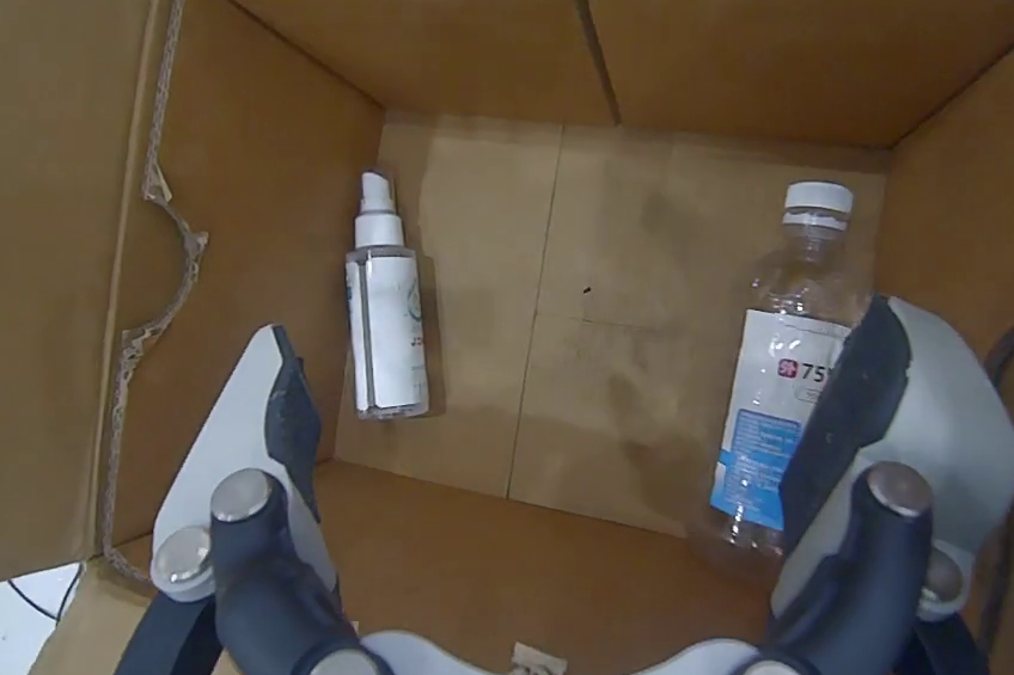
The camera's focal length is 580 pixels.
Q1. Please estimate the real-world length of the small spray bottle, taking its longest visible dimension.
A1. Roughly 0.139 metres at its longest.

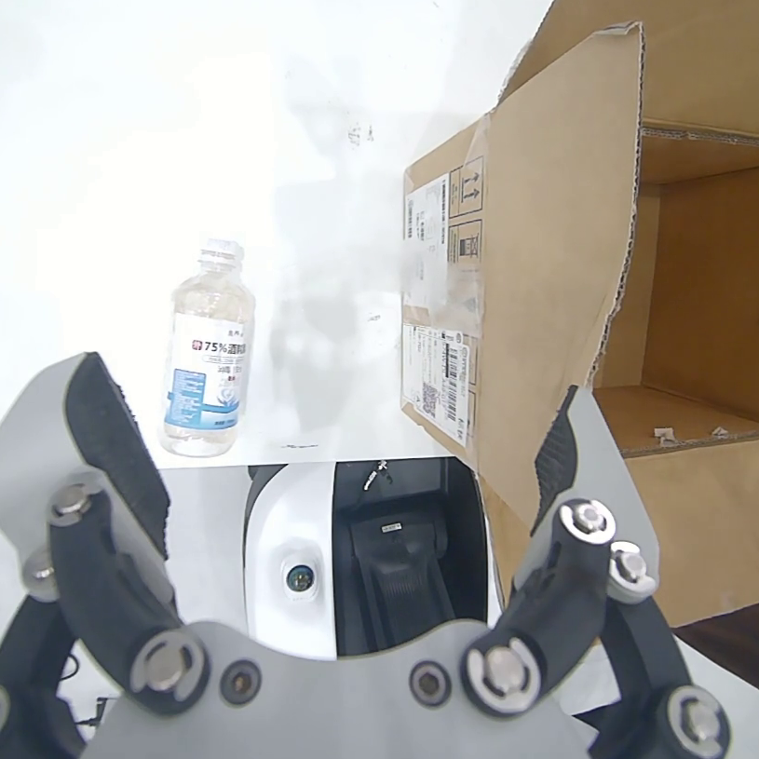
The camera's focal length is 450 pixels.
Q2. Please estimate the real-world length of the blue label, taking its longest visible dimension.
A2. Roughly 0.091 metres at its longest.

